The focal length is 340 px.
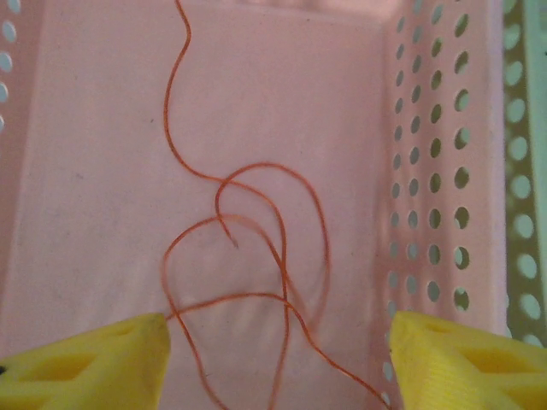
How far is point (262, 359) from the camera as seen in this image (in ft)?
0.57

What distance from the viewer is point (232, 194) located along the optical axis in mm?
179

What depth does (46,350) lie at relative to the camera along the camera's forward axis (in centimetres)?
7.1

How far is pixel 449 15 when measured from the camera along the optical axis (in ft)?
0.45

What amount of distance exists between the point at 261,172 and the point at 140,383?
0.396 ft

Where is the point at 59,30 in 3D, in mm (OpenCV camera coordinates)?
(-114, -92, 176)

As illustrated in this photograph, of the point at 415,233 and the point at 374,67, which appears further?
the point at 374,67

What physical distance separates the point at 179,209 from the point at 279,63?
9.7 centimetres

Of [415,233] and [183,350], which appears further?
[183,350]

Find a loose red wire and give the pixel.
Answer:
(256,224)

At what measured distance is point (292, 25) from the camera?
186 millimetres

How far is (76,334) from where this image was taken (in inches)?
6.61

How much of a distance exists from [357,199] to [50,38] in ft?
0.60

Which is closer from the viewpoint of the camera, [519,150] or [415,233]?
[519,150]

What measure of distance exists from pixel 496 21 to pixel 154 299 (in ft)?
0.61

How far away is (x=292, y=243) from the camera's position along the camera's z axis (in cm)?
18.0

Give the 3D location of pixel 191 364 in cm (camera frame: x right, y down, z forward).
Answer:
(-4.3, 8.2, 17.2)

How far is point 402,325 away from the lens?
0.284ft
